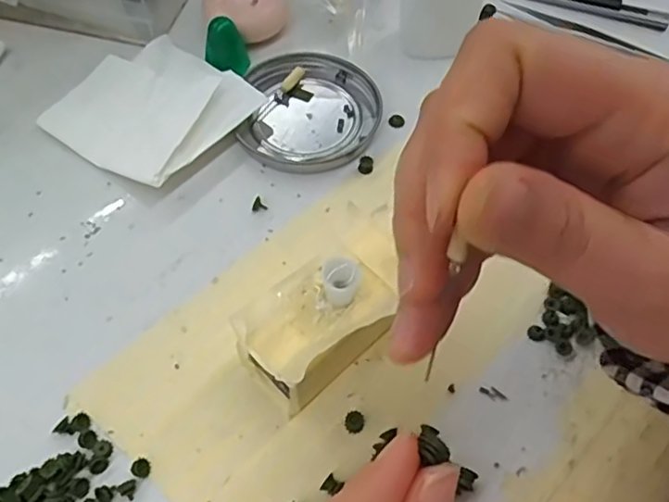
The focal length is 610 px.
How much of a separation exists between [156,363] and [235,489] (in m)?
0.062

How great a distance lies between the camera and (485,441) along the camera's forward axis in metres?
0.239

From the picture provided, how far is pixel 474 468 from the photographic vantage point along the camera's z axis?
233mm

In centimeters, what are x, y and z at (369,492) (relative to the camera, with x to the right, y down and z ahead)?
(0.8, 5.8, 14.6)

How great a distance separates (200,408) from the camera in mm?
243

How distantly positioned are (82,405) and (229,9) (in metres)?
0.229

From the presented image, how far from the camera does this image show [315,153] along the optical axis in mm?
313

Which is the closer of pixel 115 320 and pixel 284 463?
pixel 284 463

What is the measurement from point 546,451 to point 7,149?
11.51 inches

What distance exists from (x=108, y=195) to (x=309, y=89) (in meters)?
0.122

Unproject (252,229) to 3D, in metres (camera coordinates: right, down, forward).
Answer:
(-0.039, -0.010, 0.290)

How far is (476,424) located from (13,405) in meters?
0.186

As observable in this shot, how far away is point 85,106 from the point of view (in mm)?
322

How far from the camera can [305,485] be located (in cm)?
22.7

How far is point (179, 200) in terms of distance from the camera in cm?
29.9

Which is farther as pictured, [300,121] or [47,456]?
[300,121]

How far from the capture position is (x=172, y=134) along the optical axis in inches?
11.59

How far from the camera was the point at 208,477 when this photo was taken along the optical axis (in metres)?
0.230

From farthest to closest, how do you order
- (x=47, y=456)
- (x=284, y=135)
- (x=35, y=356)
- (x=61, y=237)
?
1. (x=284, y=135)
2. (x=61, y=237)
3. (x=35, y=356)
4. (x=47, y=456)

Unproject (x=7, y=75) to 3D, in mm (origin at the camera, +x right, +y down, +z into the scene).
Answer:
(-183, -99, 341)

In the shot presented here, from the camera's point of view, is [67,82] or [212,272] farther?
[67,82]

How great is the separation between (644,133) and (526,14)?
0.910 ft

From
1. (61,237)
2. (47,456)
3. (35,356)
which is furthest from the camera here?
(61,237)
